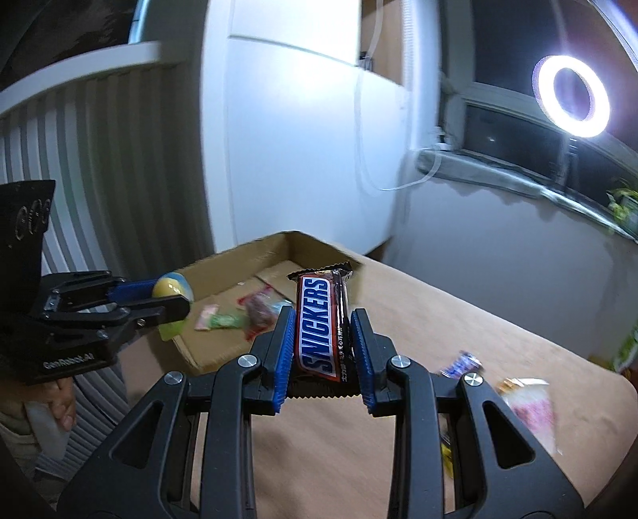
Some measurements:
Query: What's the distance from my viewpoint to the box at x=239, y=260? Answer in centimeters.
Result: 38
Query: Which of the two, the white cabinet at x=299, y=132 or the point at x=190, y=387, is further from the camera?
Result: white cabinet at x=299, y=132
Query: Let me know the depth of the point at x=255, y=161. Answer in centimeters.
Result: 35
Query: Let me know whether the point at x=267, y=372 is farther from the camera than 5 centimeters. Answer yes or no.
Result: yes
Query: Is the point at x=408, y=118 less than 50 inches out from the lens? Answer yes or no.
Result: yes
